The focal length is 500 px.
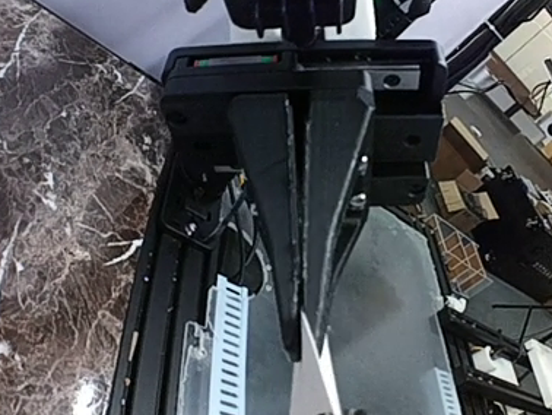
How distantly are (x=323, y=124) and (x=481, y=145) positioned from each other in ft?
12.384

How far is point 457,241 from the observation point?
2.915 m

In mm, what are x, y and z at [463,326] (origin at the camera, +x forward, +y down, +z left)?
(770, 200, -303)

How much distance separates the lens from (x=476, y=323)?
794 mm

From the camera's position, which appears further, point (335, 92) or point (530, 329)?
point (530, 329)

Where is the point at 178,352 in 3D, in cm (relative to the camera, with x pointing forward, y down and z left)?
(43.2, 13.0, 8.8)

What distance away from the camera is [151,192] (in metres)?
0.537

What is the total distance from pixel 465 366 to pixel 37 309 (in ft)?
2.039

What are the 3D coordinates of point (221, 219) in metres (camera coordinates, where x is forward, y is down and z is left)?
(0.575, 0.014, 0.063)

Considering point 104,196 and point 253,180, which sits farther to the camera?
point 104,196

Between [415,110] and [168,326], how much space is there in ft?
1.106

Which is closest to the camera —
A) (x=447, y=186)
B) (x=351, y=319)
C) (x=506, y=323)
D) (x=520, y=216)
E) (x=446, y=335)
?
(x=351, y=319)

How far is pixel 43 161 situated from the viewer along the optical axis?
1.492 feet

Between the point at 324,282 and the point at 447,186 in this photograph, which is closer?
the point at 324,282

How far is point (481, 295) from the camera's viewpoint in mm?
2996

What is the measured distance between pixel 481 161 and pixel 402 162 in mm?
3615

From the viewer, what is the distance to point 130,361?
39.8 centimetres

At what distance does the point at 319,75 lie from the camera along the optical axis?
0.163 meters

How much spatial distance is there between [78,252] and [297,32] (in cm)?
33.4

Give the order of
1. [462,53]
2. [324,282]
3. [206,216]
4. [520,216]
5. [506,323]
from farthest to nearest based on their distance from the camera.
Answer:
[520,216] > [506,323] > [462,53] > [206,216] > [324,282]

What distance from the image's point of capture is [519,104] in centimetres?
73.5

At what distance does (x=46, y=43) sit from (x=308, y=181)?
530 mm

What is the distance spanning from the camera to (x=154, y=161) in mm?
568
